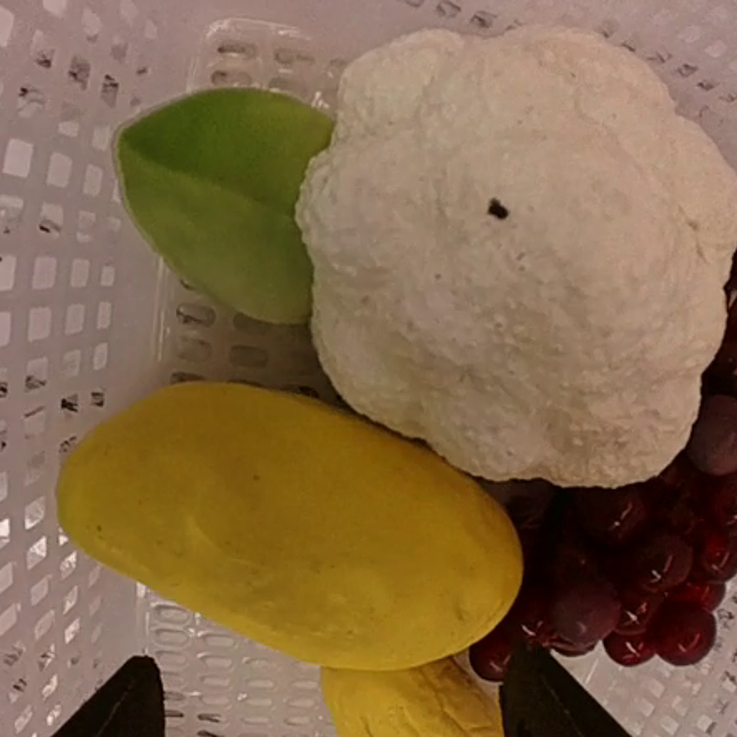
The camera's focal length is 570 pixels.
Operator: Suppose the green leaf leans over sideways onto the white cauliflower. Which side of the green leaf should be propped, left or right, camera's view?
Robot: right
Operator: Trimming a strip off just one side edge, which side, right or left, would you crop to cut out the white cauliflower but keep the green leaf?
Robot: right
